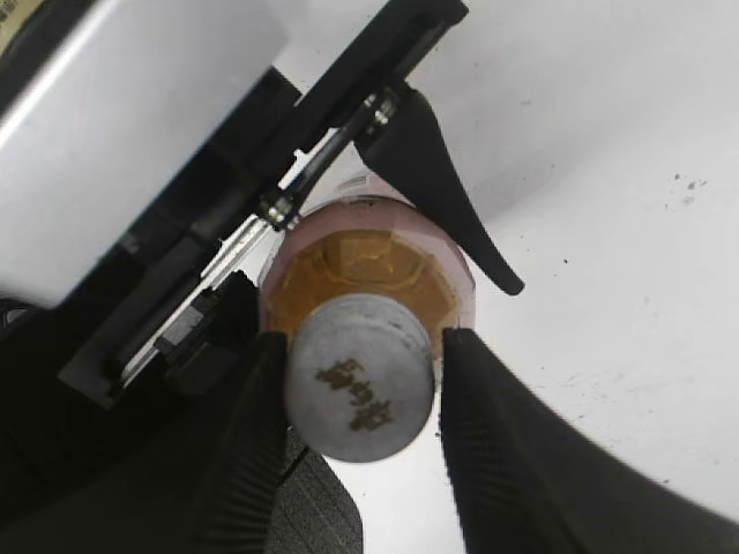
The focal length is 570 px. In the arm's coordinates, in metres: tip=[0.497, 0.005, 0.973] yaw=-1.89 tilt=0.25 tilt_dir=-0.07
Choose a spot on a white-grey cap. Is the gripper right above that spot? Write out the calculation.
White-grey cap: pixel (360, 366)
Where the gripper would land: (366, 374)
Gap right in the image ≈ -0.001 m
Gap up in the image ≈ 0.008 m
Image right, in the arm's axes = (cos(yaw), sin(yaw)) = (cos(-1.89), sin(-1.89)) = (-0.314, -0.949)
Image up, in the arm's axes = (-sin(yaw), cos(yaw)) = (0.949, -0.314)
Move = gap right × image right + gap up × image up = -0.001 × (-0.314, -0.949) + 0.008 × (0.949, -0.314) = (0.008, -0.002) m
Target = tip + move = (0.497, 0.005) + (0.008, -0.002) = (0.505, 0.003) m
Distance to move = √(0.008² + (-0.002)²) = 0.008 m
Lined up (within 0.02 m)? 0.008 < 0.02, so yes
